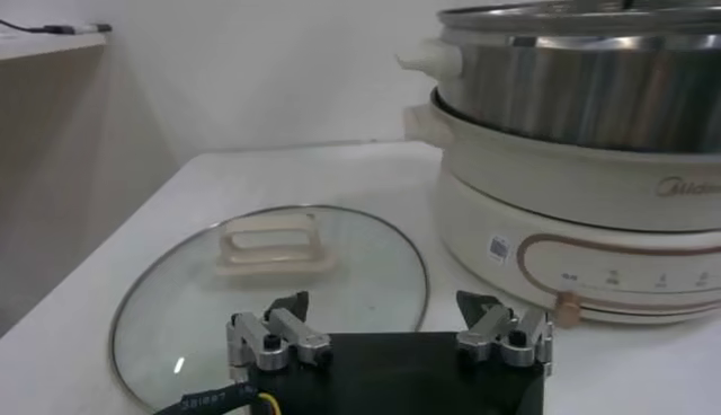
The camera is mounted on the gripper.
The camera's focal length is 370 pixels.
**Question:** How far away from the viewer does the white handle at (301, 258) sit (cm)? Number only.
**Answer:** 33.9

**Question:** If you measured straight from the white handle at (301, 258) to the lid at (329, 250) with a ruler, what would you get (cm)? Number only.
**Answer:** 2.7

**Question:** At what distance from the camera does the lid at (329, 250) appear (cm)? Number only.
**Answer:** 34.8

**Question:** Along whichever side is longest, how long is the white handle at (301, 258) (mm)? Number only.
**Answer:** 90

